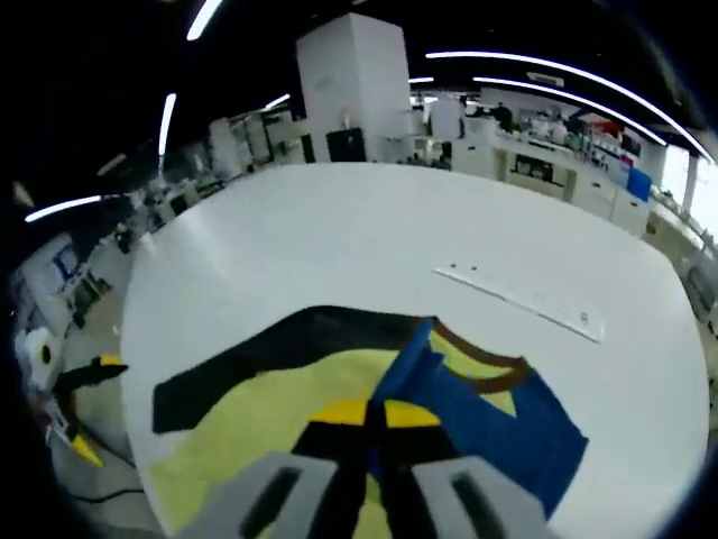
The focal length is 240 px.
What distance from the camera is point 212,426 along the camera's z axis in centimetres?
20.0

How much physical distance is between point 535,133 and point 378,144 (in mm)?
4018

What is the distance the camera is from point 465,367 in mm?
231

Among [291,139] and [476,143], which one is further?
[291,139]

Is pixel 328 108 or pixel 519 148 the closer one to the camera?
pixel 519 148

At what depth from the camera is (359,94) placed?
79.69 inches

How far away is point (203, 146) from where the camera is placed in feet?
12.015

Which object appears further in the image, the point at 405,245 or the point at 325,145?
the point at 325,145

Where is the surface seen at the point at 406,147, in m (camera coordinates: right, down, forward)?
(0.436, -1.712, 2.477)

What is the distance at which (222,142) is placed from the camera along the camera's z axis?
12.966ft

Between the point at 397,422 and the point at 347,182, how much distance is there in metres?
0.868

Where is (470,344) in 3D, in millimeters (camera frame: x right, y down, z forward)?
(117, 65, 254)

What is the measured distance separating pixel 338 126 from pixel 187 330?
2974 millimetres

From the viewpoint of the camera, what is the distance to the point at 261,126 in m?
4.414

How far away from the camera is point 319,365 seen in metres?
0.254

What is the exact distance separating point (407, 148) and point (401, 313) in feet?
9.263

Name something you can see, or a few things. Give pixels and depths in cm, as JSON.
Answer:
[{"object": "blue sleeve", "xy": [482, 414], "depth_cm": 18.4}]

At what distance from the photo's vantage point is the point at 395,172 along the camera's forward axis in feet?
2.813
